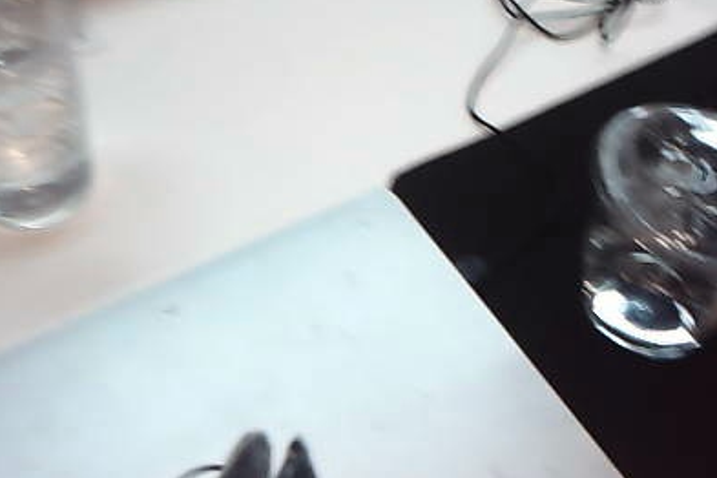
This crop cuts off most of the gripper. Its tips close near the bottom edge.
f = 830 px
Sideways, where's the coffee cup near (696, 227) compared to the fingertips (cm)? Round it. Tell me briefly.
Maybe 15 cm to the right.
What's the range from the camera to the coffee cup near (696, 227) (cm)? Round it. Tell me briefly.
Depth: 35 cm.
